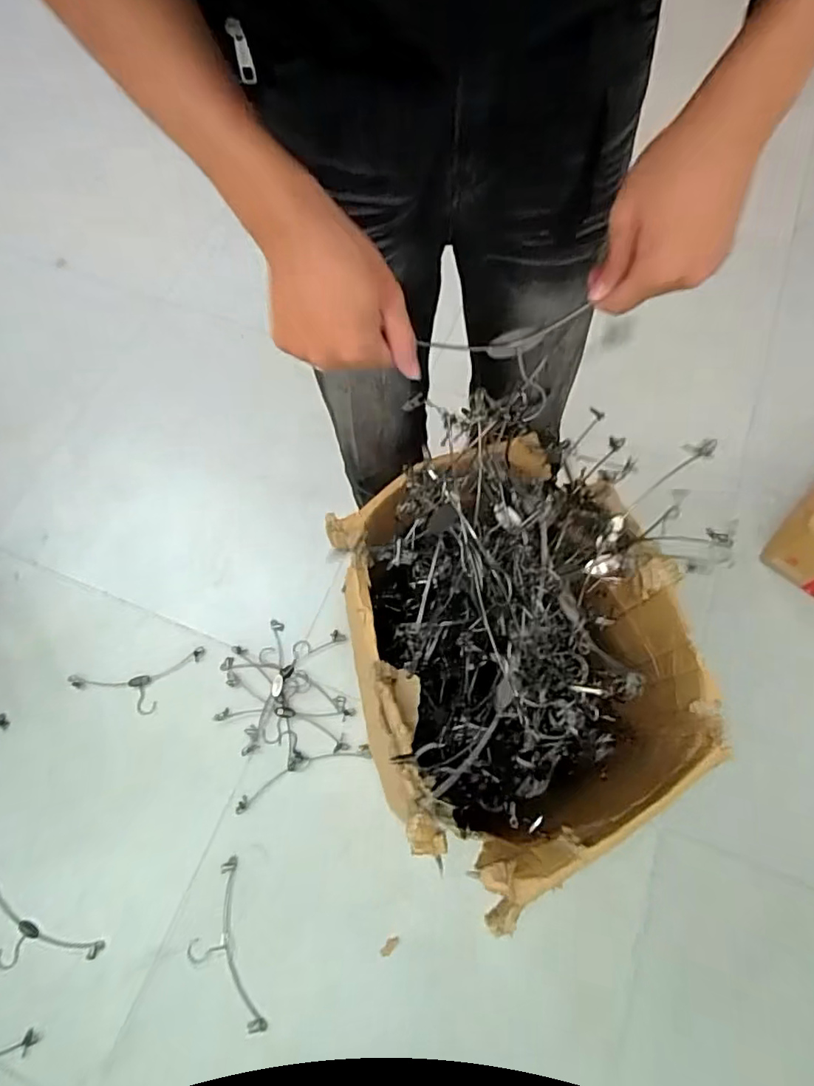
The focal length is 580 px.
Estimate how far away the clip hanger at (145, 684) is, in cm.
122.0
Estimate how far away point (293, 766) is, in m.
1.151
